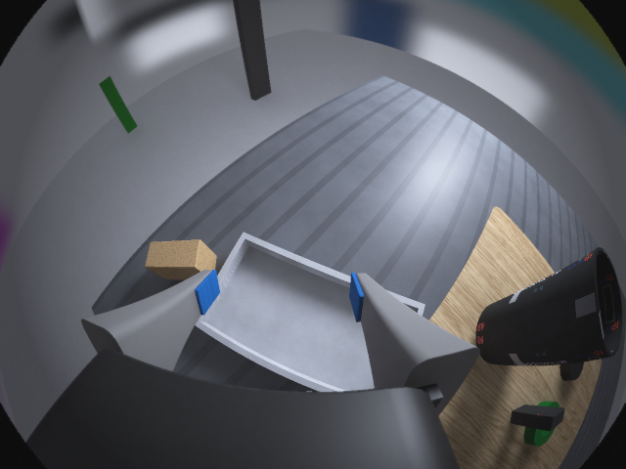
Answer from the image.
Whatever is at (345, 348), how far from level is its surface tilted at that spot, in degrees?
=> 0
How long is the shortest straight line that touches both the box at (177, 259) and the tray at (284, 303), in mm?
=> 12
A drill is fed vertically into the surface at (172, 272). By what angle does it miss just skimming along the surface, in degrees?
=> 1
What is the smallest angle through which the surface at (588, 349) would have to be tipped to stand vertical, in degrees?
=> 0
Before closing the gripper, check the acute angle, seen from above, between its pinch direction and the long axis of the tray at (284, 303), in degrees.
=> 23
